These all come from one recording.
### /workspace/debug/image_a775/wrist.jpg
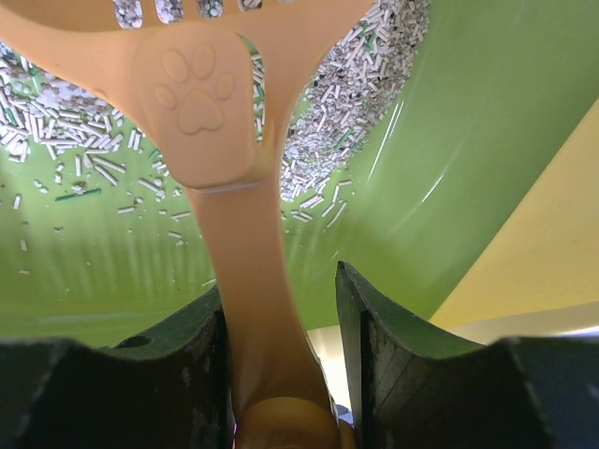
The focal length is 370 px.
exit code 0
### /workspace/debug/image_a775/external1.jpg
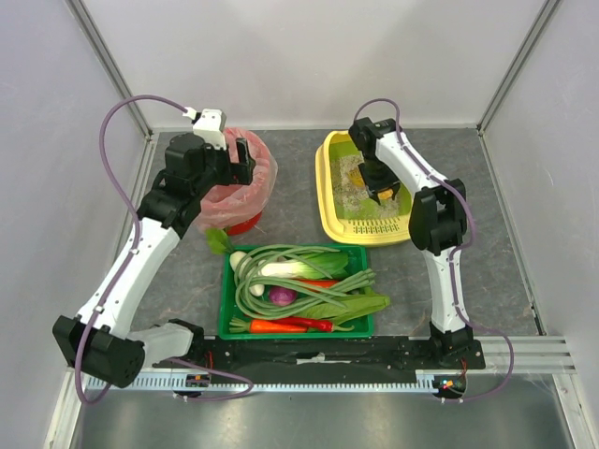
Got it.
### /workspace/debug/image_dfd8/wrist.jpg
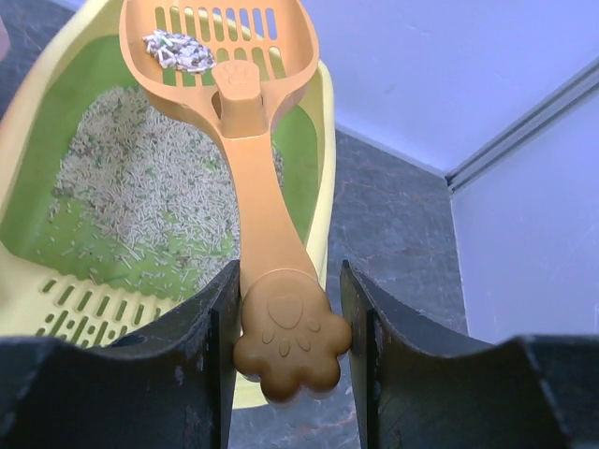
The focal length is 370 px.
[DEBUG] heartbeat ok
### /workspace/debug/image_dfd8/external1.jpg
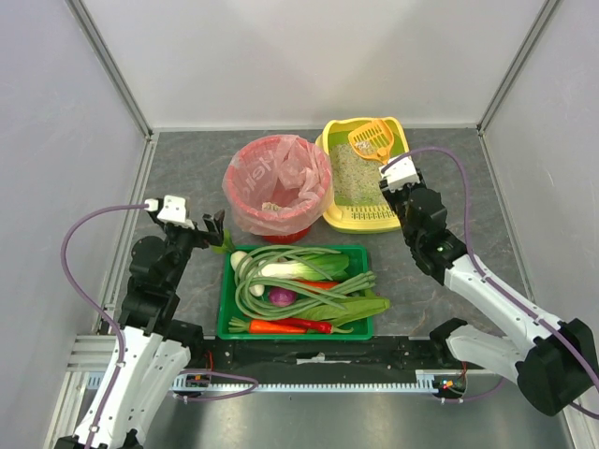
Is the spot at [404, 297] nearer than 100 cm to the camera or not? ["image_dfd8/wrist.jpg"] Yes.
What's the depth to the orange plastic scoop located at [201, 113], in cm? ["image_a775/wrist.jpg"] 6.8 cm.
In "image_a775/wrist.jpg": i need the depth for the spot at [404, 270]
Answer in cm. 20.6 cm.
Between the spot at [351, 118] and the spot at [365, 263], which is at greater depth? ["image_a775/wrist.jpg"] The spot at [365, 263].
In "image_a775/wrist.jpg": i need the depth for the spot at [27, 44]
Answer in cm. 7.3 cm.
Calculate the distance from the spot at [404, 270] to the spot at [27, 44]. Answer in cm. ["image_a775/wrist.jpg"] 18.6 cm.
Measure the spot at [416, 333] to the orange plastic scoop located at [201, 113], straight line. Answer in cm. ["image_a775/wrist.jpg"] 6.3 cm.
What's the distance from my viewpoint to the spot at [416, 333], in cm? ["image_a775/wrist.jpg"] 7.9 cm.
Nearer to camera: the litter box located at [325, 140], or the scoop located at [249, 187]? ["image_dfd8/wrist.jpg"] The scoop.
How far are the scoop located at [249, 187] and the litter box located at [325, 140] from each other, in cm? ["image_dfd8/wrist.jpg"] 20.8 cm.
